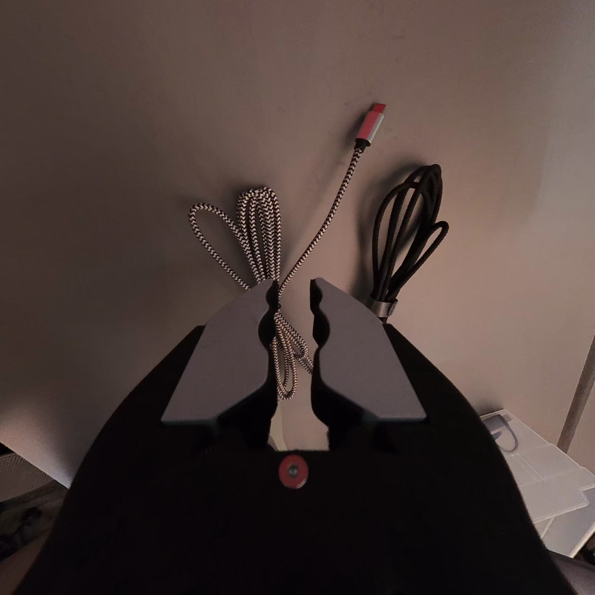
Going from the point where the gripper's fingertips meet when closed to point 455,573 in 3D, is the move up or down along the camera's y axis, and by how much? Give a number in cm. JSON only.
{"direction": "down", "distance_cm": 4.9}

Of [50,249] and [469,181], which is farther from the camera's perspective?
[469,181]

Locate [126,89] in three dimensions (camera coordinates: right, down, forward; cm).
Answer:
(-8.8, -10.7, 12.9)

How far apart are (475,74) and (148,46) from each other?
0.606 ft

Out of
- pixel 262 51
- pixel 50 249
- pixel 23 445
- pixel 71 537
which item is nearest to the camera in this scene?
pixel 71 537

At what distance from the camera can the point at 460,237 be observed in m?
0.199

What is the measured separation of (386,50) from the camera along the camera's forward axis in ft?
0.459

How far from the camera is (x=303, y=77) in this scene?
0.457 ft

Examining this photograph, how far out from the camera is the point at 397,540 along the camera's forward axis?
4.1 centimetres

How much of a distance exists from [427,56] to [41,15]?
194 mm

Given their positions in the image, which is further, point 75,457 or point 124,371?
point 75,457

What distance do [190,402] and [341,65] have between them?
182 millimetres

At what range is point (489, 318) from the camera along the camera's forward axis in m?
0.243

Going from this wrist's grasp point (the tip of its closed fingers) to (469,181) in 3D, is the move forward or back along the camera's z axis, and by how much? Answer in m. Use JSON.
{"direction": "forward", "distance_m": 0.035}

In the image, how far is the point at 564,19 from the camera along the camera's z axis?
0.147 metres

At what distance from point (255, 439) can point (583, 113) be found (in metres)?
0.373

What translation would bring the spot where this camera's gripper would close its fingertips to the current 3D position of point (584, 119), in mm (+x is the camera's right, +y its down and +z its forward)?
(202, -118, 30)

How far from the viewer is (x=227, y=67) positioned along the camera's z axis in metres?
0.132

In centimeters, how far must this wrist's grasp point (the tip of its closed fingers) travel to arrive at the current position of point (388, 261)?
7.5

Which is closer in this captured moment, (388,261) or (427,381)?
(427,381)

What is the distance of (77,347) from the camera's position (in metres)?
0.185

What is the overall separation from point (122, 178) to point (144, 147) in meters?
0.022

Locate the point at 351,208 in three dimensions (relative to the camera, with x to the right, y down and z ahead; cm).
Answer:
(3.8, -6.3, 17.5)

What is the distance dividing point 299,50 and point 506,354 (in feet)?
1.076

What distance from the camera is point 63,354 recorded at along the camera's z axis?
186mm

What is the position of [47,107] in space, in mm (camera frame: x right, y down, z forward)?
(-127, -96, 127)

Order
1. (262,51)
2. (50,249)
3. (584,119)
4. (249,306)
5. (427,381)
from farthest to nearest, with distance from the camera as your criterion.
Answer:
(584,119) → (50,249) → (262,51) → (249,306) → (427,381)
